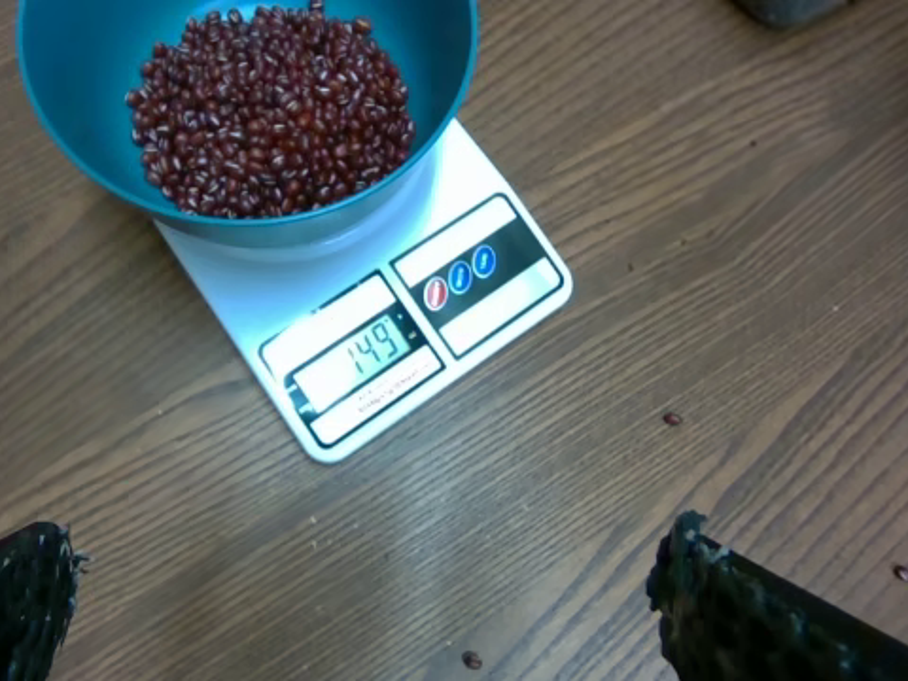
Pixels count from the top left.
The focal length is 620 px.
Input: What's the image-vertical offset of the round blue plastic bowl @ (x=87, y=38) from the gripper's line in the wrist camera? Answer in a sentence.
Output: From the hand camera's perspective, the round blue plastic bowl @ (x=87, y=38) is offset from the gripper centerline by 74mm up.
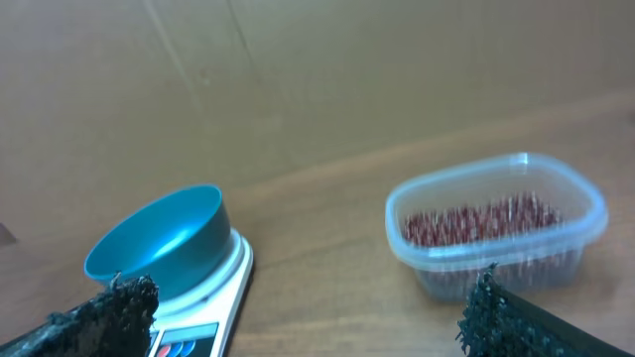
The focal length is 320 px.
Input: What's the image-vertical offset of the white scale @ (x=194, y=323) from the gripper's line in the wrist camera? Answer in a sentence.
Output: From the hand camera's perspective, the white scale @ (x=194, y=323) is offset from the gripper centerline by 206mm down.
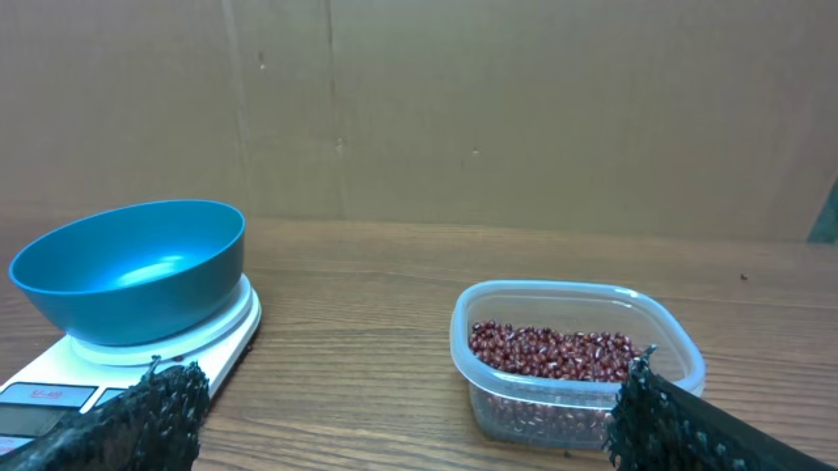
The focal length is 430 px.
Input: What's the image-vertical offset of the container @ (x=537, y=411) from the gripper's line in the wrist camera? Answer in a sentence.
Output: From the hand camera's perspective, the container @ (x=537, y=411) is offset from the gripper centerline by 137mm down.
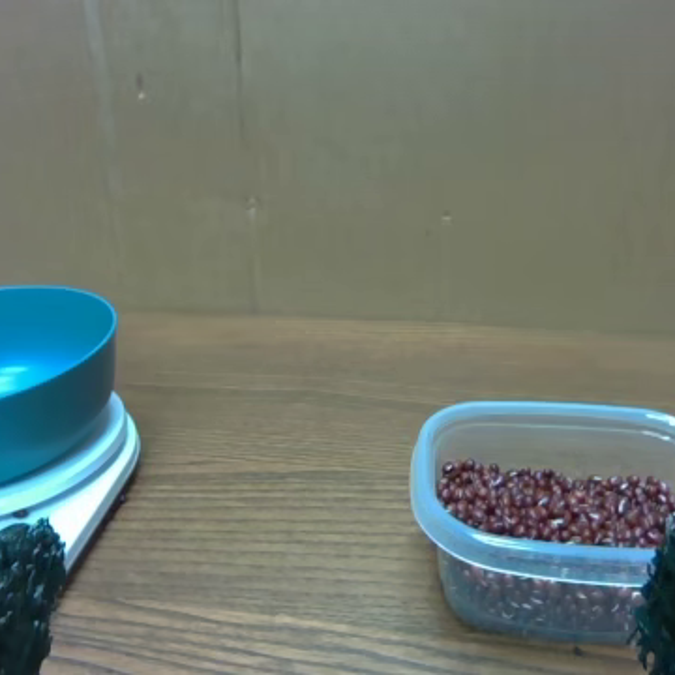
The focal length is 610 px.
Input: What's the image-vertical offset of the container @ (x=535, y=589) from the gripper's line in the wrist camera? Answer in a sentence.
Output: From the hand camera's perspective, the container @ (x=535, y=589) is offset from the gripper centerline by 137mm down.
